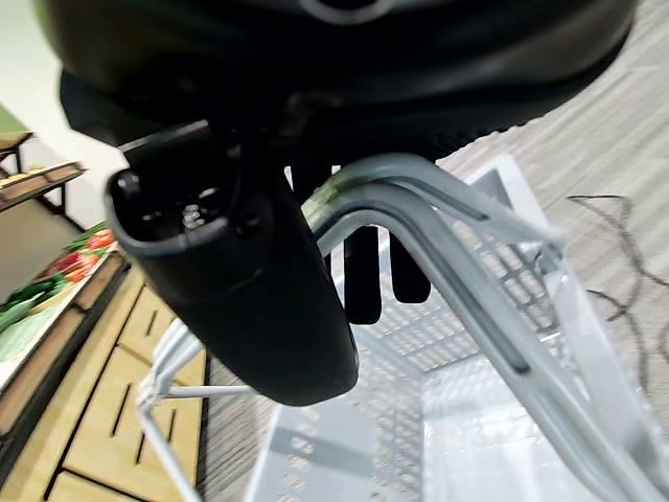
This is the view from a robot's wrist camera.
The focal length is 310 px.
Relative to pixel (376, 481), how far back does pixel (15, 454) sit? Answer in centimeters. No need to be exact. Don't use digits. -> thirty-one centimetres
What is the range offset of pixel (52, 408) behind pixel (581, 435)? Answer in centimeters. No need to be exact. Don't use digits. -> seventy-one centimetres
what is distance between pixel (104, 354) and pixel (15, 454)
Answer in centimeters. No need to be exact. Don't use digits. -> forty-one centimetres
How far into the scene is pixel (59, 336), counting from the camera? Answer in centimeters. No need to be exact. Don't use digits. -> ninety-three centimetres
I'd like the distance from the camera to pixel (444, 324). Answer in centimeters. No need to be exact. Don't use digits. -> thirty-nine centimetres
